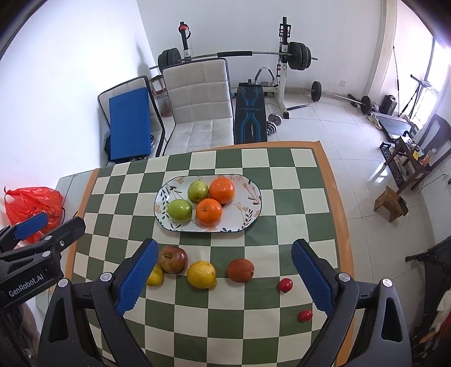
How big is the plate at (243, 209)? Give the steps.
Real span ≈ 28.0 cm
Opposite edges: (154, 203), (261, 203)
Apparent span = 261 − 154 = 107 px
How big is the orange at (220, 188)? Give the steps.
Real span ≈ 6.2 cm
Opposite edges: (211, 183), (233, 196)
Apparent span = √((233 − 211)² + (196 − 183)²) = 26 px
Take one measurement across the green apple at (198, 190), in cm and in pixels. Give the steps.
Real span ≈ 5.5 cm
Opposite edges: (188, 197), (207, 185)
Apparent span = √((207 − 188)² + (197 − 185)²) = 22 px
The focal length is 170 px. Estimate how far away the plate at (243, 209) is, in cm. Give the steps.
Distance = focal length × real span ÷ apparent span = 170 × 28.0 ÷ 107 = 44.5 cm
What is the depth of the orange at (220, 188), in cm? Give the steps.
Distance = focal length × real span ÷ apparent span = 170 × 6.2 ÷ 26 = 40.5 cm
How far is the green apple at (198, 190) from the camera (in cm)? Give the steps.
Distance = focal length × real span ÷ apparent span = 170 × 5.5 ÷ 22 = 42.5 cm
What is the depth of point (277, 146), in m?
0.54
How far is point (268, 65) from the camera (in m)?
1.63
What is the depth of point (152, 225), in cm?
44.3
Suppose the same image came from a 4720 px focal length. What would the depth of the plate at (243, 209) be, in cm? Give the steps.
Distance = focal length × real span ÷ apparent span = 4720 × 28.0 ÷ 107 = 1235.1 cm
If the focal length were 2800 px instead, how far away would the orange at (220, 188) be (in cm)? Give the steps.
Distance = focal length × real span ÷ apparent span = 2800 × 6.2 ÷ 26 = 667.7 cm
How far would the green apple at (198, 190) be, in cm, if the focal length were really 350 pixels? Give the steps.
Distance = focal length × real span ÷ apparent span = 350 × 5.5 ÷ 22 = 87.5 cm
